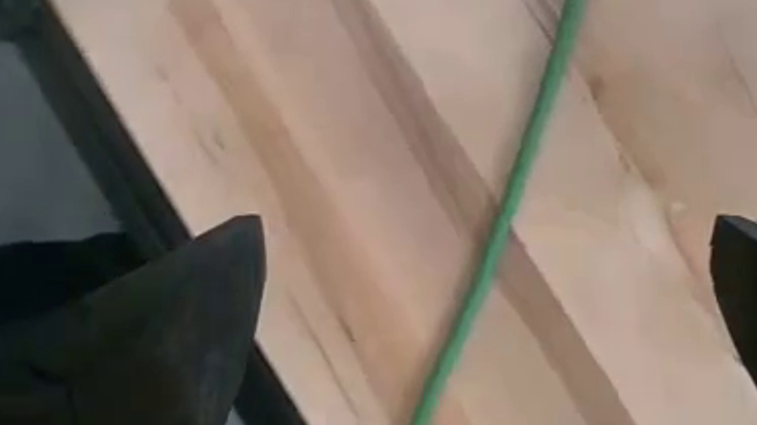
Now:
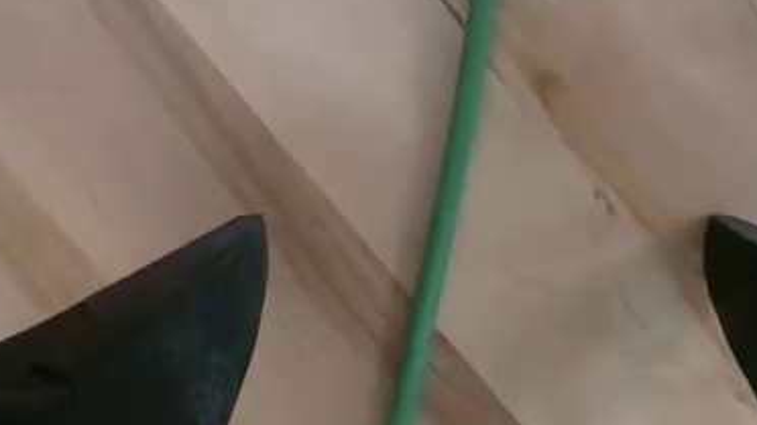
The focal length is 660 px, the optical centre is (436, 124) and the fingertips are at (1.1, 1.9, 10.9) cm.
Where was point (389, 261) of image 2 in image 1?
[489, 183]
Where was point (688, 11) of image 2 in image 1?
[691, 55]
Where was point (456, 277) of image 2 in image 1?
[528, 200]
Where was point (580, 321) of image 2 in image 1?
[601, 235]
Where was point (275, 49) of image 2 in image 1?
[440, 45]
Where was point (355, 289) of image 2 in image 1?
[467, 198]
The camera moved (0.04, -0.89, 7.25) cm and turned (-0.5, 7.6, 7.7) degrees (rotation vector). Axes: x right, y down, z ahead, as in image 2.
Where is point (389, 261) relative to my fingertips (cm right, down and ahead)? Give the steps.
In image 1: (489, 183)
Lens distortion: small
Without the rotation = (489, 183) rotated by (0.5, -7.6, -7.7) degrees = (409, 175)
Parallax in y = 175 - 261 = -86 px
Pixels from centre = 175 - 124 = 51 px
Depth = (focal length × move down - pixels from centre × move ahead) / parallax = (660 × (-0.89) - 51 × 7.25) / (-86) = (-587.4 - 369.75) / (-86) = -957.15 / (-86) = 11.1 cm
Right of the camera = (x - centre x) × depth / focal length = (389 - 436) × 11.1 / 660 = -0.8 cm
Down from the camera = (y - centre y) × depth / focal length = (261 - 124) × 11.1 / 660 = 2.3 cm
From the fingertips = (right, down, depth) - fingertips = (-0.8, 2.3, 11.1) - (1.1, 1.9, 10.9) = (-1.9, 0.4, 0.2) cm
Between the fingers? yes
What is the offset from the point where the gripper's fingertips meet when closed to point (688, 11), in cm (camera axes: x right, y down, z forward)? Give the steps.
In image 1: (691, 55)
Lens distortion: small
Without the rotation = (691, 55) rotated by (0.5, -7.6, -7.7) degrees = (584, 25)
Parallax in x = 584 - 688 = -104 px
Pixels from centre = 584 - 436 = 148 px
Depth = (focal length × move right - pixels from centre × move ahead) / parallax = (660 × 0.04 - 148 × 7.25) / (-104) = (26.4 - 1073) / (-104) = -1046.6 / (-104) = 10.1 cm
Right of the camera = (x - centre x) × depth / focal length = (688 - 436) × 10.1 / 660 = 3.9 cm
Down from the camera = (y - centre y) × depth / focal length = (11 - 124) × 10.1 / 660 = -1.7 cm
From the fingertips = (right, down, depth) - fingertips = (3.9, -1.7, 10.1) - (1.1, 1.9, 10.9) = (2.8, -3.6, -0.8) cm
Between the fingers? no
